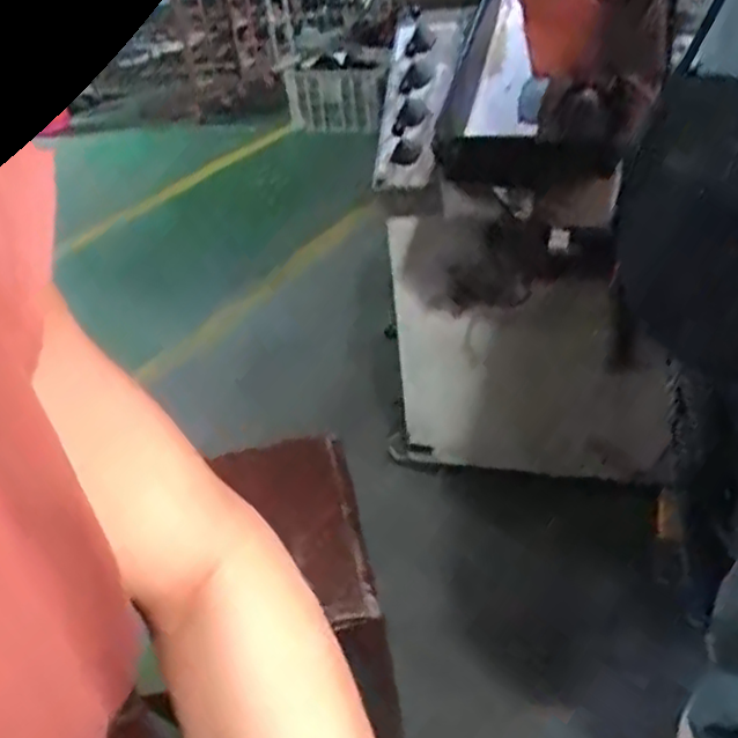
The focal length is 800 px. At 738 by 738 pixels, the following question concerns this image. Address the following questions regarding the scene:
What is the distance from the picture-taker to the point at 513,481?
4.986 feet

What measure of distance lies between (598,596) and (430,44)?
3.123 ft

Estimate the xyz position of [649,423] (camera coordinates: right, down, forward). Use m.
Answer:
(0.400, 0.078, 1.140)

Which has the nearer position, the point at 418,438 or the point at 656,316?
the point at 656,316

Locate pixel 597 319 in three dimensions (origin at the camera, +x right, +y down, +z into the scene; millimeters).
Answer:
(322, -69, 1129)

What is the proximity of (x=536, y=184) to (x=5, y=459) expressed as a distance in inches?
38.86

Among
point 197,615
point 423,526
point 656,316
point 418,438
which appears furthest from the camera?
point 423,526

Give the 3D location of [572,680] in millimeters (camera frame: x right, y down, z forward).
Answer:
(359, 552, 1408)

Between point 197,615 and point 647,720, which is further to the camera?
point 647,720

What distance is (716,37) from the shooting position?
56.6cm

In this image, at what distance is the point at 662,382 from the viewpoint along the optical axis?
106.5 centimetres

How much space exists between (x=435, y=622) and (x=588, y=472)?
1.795 feet

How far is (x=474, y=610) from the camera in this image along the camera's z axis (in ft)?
5.22

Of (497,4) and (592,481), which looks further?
(592,481)

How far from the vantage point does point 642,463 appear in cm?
117.8

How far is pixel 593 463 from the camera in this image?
1.30 m

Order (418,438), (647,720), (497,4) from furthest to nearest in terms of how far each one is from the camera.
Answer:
(418,438) → (647,720) → (497,4)

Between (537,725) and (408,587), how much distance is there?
429 mm

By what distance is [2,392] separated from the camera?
255 mm

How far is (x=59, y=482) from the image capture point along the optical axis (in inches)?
11.04

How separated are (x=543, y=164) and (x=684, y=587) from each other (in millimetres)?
652

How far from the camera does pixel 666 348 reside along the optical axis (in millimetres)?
1001

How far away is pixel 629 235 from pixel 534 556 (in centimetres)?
70.5
